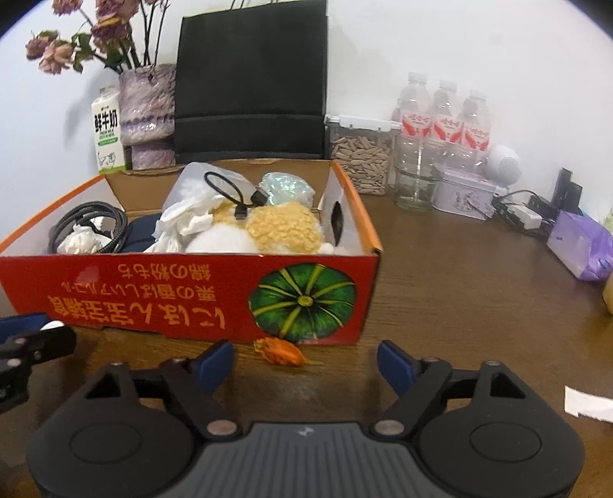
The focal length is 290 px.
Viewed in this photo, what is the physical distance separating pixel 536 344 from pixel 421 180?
291mm

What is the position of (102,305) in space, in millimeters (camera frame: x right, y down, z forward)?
(-139, 20, 156)

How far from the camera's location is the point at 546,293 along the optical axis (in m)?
0.241

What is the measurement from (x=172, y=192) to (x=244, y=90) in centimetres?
25.3

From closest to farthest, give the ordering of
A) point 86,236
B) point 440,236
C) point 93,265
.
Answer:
point 93,265 < point 86,236 < point 440,236

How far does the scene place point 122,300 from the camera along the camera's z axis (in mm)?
154

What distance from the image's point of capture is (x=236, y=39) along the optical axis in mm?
319

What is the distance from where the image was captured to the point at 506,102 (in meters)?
0.387

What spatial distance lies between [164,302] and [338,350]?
0.371 ft

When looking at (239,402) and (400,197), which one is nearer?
(239,402)

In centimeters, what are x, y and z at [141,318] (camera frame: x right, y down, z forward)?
(-10.9, 2.8, 16.4)

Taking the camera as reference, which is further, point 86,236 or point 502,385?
point 86,236

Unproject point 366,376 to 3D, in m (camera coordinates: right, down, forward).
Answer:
(0.036, 0.061, 0.163)

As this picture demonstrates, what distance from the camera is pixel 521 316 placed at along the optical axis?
209mm

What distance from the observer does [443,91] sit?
395 millimetres

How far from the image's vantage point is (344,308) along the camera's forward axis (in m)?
0.160

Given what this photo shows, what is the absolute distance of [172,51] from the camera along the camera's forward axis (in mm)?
400

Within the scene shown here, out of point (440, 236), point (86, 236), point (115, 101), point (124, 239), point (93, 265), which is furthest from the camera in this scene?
point (115, 101)

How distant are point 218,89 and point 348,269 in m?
0.405

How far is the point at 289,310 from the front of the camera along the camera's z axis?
0.524ft

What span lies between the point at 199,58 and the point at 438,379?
1.681ft

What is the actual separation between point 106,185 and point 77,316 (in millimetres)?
246
